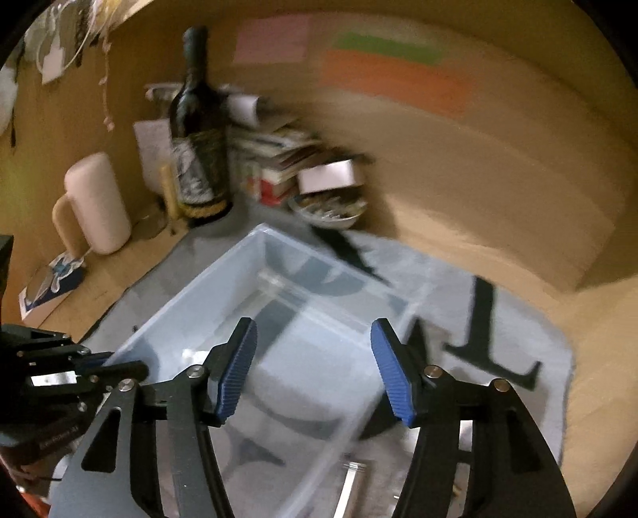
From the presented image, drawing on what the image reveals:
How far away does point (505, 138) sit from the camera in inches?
8.57

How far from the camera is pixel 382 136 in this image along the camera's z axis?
0.312 metres

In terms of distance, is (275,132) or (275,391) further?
(275,132)

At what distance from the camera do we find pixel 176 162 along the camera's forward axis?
0.816 ft

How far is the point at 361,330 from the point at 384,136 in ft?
0.874

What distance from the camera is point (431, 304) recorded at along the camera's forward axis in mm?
281

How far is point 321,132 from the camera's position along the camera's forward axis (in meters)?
0.351

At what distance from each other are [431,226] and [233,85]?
436 mm

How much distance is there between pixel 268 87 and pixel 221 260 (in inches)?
12.82

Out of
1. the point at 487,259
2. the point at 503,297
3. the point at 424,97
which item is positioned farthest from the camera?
the point at 487,259

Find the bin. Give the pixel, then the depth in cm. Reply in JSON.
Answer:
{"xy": [239, 279], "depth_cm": 23.8}

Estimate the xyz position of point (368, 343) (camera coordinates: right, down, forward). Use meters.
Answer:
(0.056, 0.080, 0.238)

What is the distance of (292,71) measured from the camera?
0.302m

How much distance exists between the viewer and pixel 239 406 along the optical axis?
7.21 inches

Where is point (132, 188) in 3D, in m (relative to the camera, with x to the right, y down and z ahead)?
(-0.328, -0.139, 0.344)

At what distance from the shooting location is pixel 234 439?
0.528ft

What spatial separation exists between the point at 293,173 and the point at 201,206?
132 millimetres

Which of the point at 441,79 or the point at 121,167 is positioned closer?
the point at 441,79
